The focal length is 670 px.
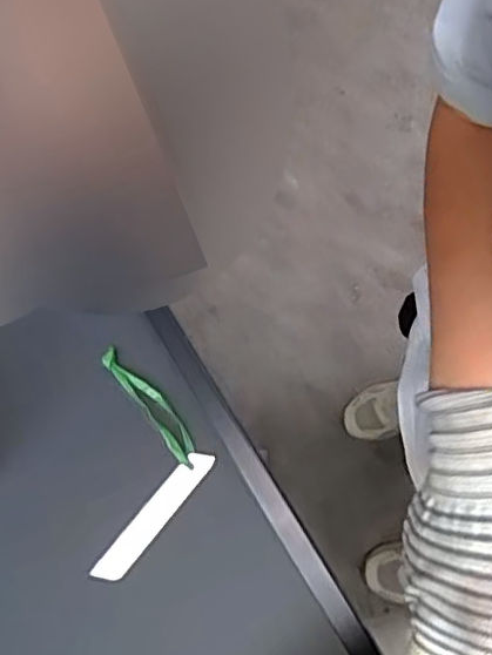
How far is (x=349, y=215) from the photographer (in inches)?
57.09

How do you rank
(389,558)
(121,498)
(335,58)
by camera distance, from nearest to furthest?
(121,498)
(389,558)
(335,58)

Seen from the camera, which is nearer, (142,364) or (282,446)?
(142,364)

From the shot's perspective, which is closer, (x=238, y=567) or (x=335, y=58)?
(x=238, y=567)

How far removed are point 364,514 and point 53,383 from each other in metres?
0.905

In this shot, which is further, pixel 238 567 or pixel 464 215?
pixel 238 567

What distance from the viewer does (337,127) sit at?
1.473 m

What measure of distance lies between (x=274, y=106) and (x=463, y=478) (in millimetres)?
1291

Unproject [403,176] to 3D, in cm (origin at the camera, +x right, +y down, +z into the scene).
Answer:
(35.5, -34.1, 146.4)

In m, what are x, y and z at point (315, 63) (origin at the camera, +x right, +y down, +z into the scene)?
(0.160, -0.610, 1.481)

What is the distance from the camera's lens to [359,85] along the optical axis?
149.1 centimetres

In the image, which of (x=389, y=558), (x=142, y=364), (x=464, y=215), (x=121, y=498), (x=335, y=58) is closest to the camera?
(x=464, y=215)

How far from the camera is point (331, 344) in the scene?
4.517ft

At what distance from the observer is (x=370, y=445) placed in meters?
1.291

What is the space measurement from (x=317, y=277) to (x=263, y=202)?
0.201m

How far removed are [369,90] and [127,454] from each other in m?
1.197

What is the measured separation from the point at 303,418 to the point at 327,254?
1.165ft

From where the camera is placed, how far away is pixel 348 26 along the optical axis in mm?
1507

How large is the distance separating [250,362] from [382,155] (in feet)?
1.825

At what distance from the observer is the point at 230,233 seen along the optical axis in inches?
55.44

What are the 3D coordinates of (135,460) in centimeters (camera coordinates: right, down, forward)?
(-8.9, 10.6, 56.5)

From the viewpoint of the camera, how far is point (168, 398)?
1.615ft

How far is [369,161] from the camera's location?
1.469m
